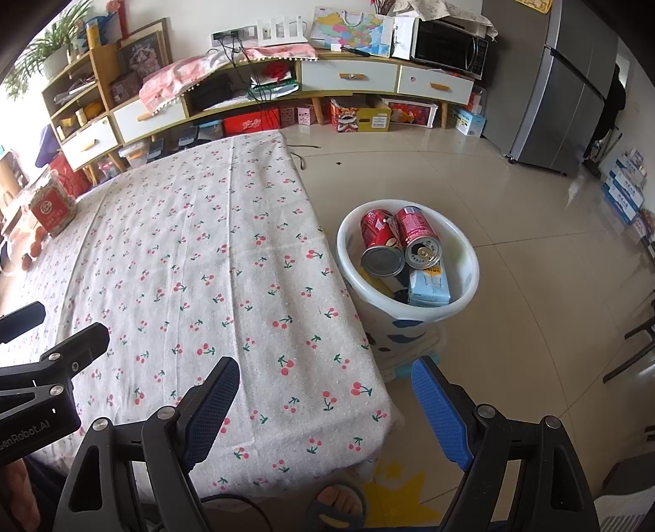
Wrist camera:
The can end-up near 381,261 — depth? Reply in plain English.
In camera coordinates, the can end-up near 381,261 has a depth of 30 centimeters.

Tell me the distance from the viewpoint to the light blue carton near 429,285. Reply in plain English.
The distance between the lens and the light blue carton near 429,285 is 29 centimeters.

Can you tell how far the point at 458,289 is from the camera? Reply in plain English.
Measured from the camera, the point at 458,289 is 31 centimeters away.

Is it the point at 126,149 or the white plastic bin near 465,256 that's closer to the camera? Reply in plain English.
Between the point at 126,149 and the white plastic bin near 465,256, the lens is nearest to the white plastic bin near 465,256.

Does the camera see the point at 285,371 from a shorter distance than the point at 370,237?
yep

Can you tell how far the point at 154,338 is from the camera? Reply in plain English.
Looking through the camera, the point at 154,338 is about 21 centimeters away.

